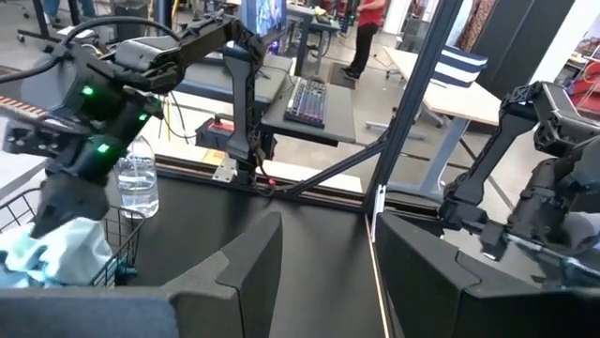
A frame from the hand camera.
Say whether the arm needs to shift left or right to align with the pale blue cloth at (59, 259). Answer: left
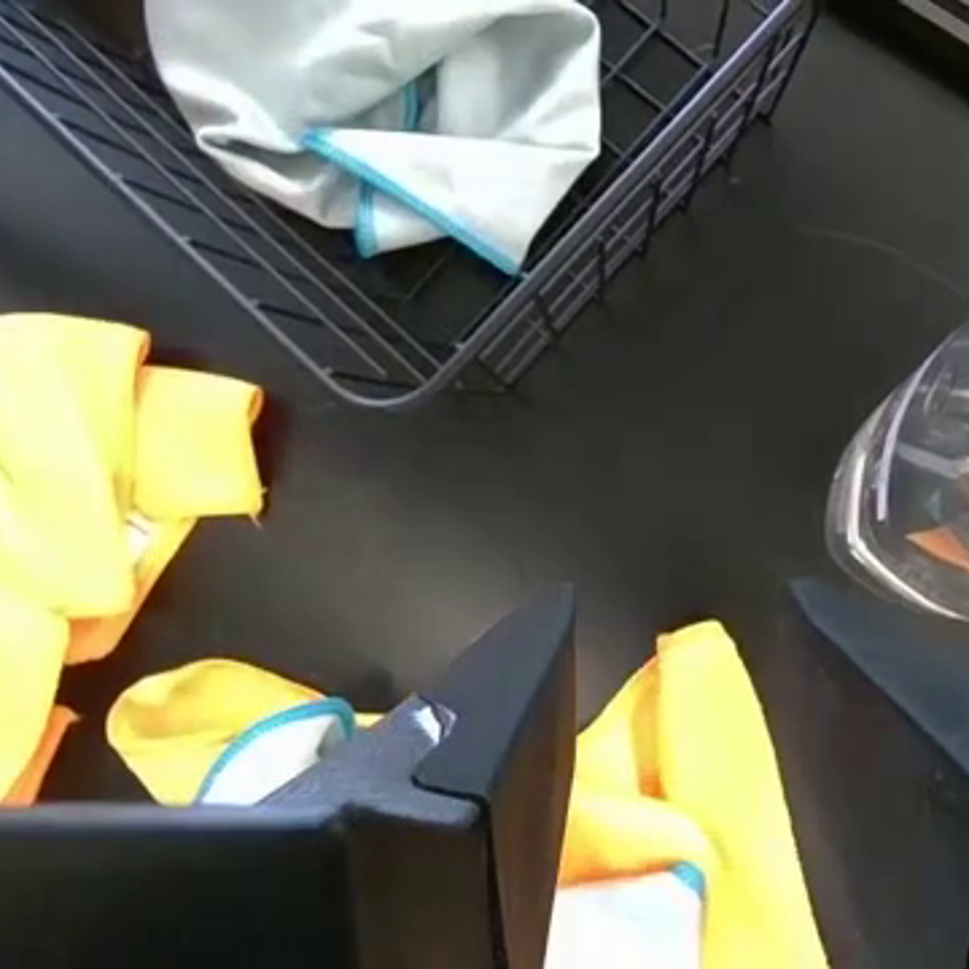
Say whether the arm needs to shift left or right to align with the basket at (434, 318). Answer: left
